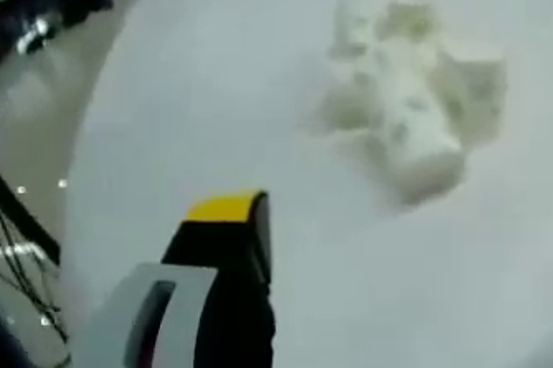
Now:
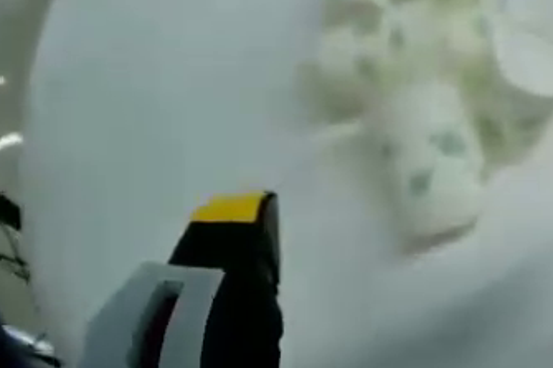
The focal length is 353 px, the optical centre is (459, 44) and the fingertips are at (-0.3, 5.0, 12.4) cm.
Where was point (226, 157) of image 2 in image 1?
[251, 161]
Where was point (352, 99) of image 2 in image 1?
[352, 111]
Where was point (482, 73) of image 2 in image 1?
[443, 67]
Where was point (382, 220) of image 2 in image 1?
[379, 186]
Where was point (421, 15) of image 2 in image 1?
[399, 42]
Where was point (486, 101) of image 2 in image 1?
[449, 87]
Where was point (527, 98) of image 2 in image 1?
[473, 69]
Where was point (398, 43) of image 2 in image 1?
[382, 59]
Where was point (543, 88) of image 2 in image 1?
[485, 57]
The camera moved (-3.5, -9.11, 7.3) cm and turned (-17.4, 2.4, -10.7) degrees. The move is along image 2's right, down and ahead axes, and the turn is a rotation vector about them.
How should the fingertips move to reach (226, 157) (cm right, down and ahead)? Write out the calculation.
Match in image 1: (251, 161)
Lens distortion: large, but it has little effect on this depth
Without the rotation = (251, 161) rotated by (17.4, -2.4, 10.7) degrees = (230, 11)
Disparity in y = 11 - 157 = -146 px
Pixels from centre = 11 - 44 = -33 px
Depth = (focal length * move down - pixels from centre * move ahead) / disparity = (353 * (-9.11) - (-33) * 7.3) / (-146) = (-3215.83 - (-240.9)) / (-146) = -2974.93 / (-146) = 20.4 cm
Right of the camera ~ -16.8 cm
Down from the camera ~ 8.2 cm
Offset = (right, down, depth) - fingertips = (-16.8, 8.2, 20.4) - (-0.3, 5.0, 12.4) = (-16.5, 3.2, 8.0) cm
Between the fingers? no
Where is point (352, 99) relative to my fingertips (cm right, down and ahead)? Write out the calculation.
Match in image 1: (352, 111)
Lens distortion: small
Without the rotation = (352, 111) rotated by (17.4, -2.4, 10.7) degrees = (335, -19)
Disparity in y = -19 - 99 = -118 px
Pixels from centre = -19 - 44 = -63 px
Depth = (focal length * move down - pixels from centre * move ahead) / disparity = (353 * (-9.11) - (-63) * 7.3) / (-118) = (-3215.83 - (-459.9)) / (-118) = -2755.93 / (-118) = 23.4 cm
Right of the camera ~ -7.4 cm
Down from the camera ~ 3.8 cm
Offset = (right, down, depth) - fingertips = (-7.4, 3.8, 23.4) - (-0.3, 5.0, 12.4) = (-7.1, -1.2, 11.0) cm
Between the fingers? no
